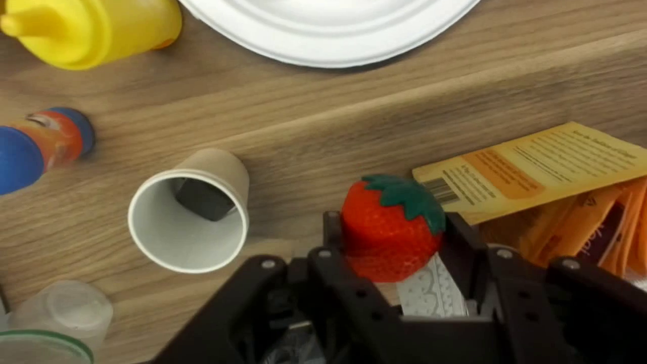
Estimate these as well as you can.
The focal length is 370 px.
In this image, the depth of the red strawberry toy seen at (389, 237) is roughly 14 cm.
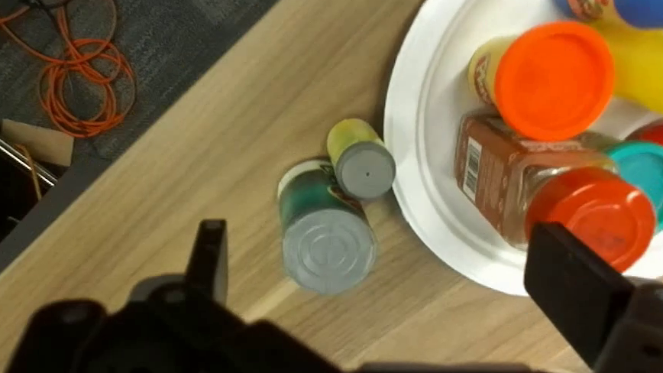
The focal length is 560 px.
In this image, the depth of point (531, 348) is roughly 38 cm.
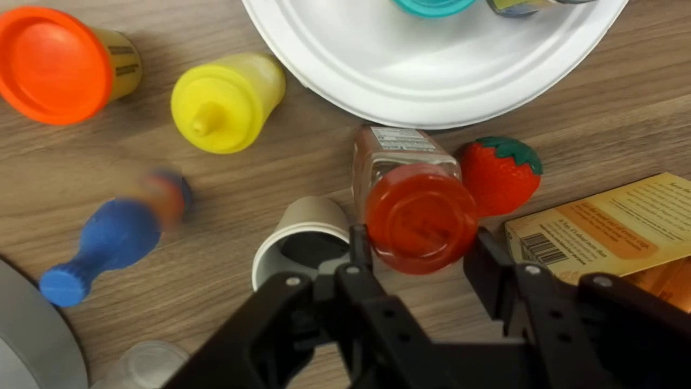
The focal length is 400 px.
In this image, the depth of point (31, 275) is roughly 27 cm.
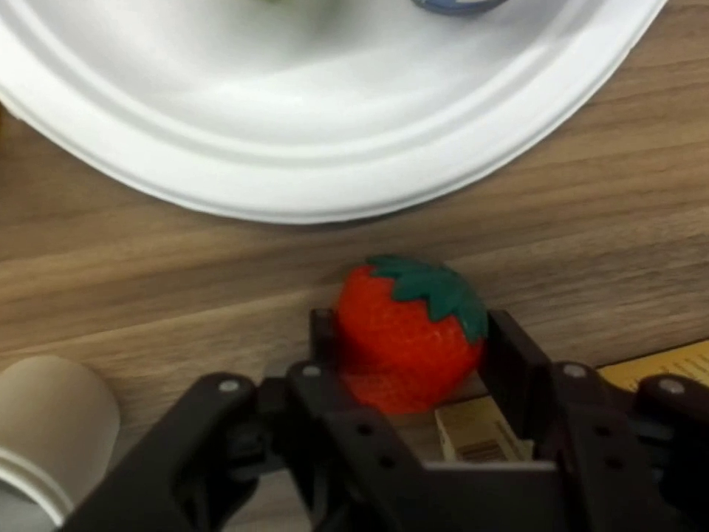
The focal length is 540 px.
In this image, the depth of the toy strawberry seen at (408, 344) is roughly 15 cm.
